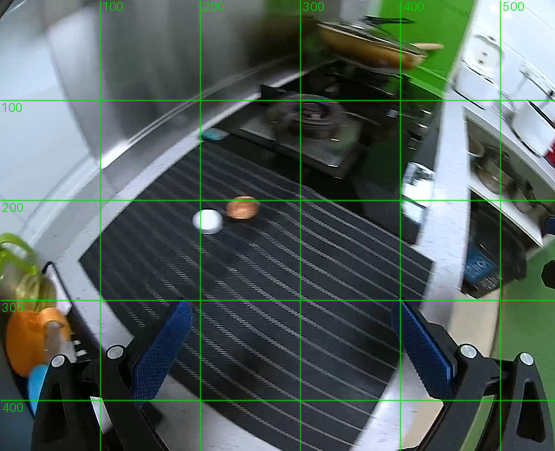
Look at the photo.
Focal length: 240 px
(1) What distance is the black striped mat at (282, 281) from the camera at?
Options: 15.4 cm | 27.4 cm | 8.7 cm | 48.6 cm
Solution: 27.4 cm
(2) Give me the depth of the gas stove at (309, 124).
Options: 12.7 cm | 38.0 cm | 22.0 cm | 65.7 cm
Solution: 38.0 cm
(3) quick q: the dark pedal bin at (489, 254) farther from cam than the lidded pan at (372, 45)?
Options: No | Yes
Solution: Yes
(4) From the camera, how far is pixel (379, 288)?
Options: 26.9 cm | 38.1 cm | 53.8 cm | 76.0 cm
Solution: 26.9 cm
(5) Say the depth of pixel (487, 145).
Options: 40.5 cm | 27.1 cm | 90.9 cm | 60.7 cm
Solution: 90.9 cm
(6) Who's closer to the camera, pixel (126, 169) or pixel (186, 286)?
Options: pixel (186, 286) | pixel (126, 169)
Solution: pixel (186, 286)
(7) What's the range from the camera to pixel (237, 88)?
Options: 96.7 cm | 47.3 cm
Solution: 47.3 cm
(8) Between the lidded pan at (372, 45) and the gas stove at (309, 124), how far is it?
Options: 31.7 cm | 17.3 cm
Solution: 31.7 cm
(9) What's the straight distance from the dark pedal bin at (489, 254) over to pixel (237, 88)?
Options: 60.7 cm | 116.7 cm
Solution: 116.7 cm
